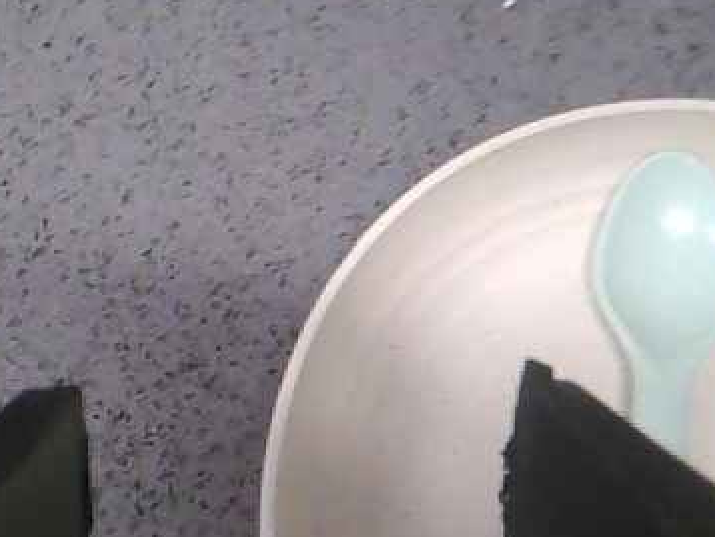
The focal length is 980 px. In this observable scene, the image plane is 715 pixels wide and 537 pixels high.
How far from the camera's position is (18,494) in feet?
0.296

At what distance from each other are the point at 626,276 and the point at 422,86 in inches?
2.93

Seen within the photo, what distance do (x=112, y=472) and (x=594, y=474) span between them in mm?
161

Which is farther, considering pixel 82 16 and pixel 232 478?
pixel 82 16

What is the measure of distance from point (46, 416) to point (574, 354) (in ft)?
0.553

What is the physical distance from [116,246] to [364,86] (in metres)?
0.080

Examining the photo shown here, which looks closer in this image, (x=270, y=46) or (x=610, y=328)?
(x=610, y=328)

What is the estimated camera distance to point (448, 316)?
0.245 meters

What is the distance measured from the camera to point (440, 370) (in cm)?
24.2

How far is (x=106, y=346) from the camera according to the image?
242 millimetres

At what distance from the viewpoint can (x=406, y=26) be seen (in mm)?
275

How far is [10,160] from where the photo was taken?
0.839 ft

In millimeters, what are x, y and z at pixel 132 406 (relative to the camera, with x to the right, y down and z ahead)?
(-55, 34, 238)

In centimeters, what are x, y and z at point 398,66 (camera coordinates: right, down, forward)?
(1.1, -5.6, 27.1)

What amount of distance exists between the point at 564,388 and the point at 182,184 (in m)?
0.164

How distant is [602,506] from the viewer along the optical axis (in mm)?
95

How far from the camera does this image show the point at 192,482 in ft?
0.766

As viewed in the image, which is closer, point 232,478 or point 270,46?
point 232,478

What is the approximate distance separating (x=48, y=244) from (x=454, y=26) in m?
0.127

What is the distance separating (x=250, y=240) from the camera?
0.253 meters

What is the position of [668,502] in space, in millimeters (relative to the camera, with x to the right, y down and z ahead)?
(26, 20, 87)
